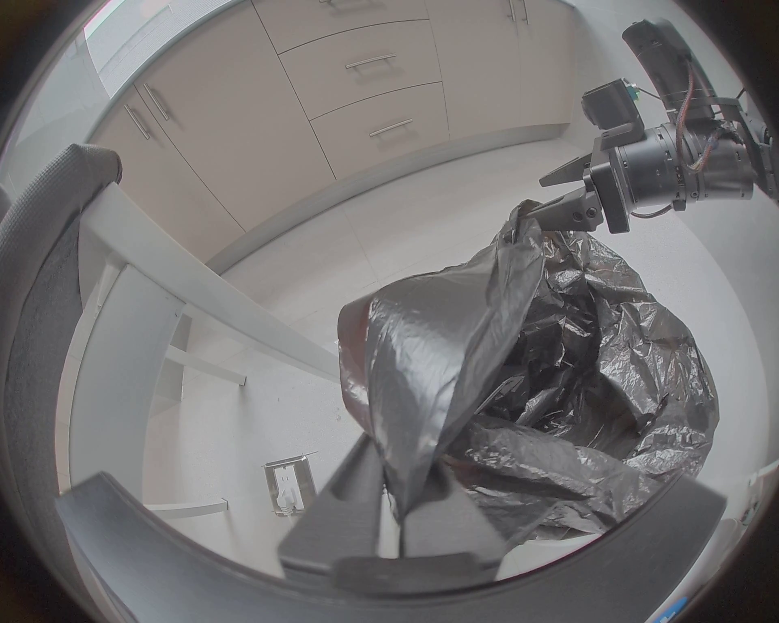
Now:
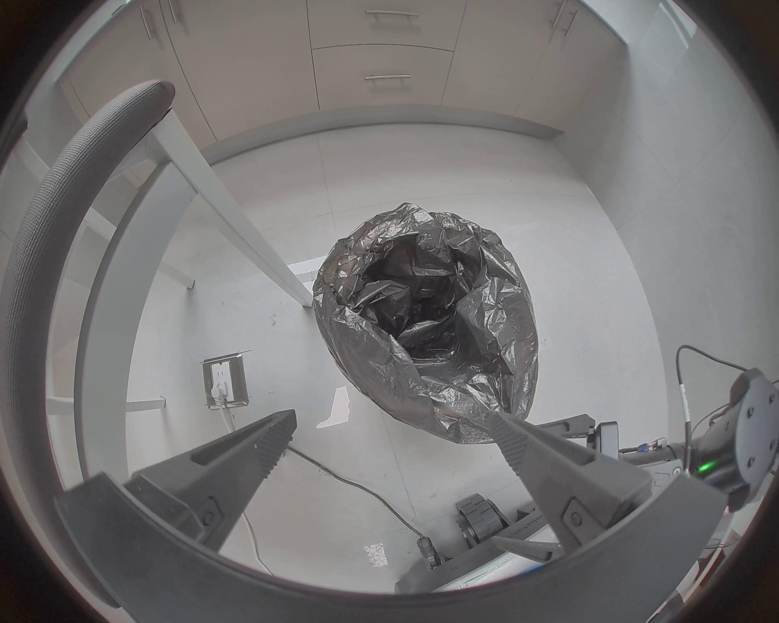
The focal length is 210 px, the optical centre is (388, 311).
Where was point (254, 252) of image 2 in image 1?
[297, 359]
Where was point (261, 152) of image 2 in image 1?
[291, 236]
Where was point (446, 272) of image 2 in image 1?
[564, 327]
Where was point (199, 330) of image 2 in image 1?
[257, 431]
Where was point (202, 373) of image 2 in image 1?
[265, 478]
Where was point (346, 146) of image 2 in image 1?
[373, 209]
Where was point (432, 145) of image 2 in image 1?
[455, 182]
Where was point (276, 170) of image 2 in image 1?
[310, 250]
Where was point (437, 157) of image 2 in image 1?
[466, 192]
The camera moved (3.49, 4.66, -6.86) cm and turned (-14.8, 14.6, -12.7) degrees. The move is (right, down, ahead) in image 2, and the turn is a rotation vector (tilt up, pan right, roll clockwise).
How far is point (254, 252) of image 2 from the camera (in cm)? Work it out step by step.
Same point in image 1: (297, 359)
Lens distortion: too large to triangulate
Depth ≈ 22.2 cm
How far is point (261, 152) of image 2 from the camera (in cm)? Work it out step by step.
Same point in image 1: (291, 236)
Lens distortion: too large to triangulate
Depth ≈ 60.1 cm
